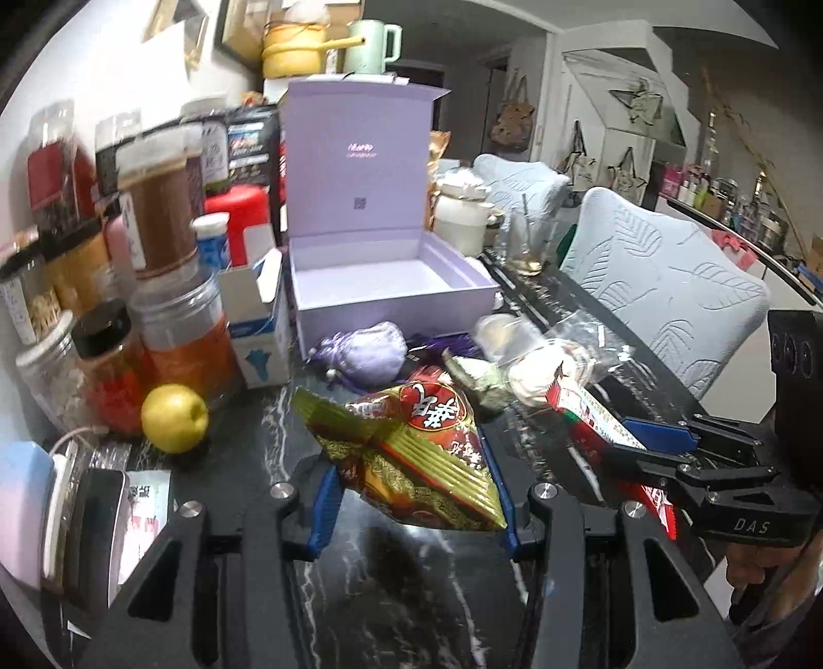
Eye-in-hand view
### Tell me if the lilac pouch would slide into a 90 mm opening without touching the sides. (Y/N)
Y

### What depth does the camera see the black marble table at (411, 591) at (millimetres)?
148

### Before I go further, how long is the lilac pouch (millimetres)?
77

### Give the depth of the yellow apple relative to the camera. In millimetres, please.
177

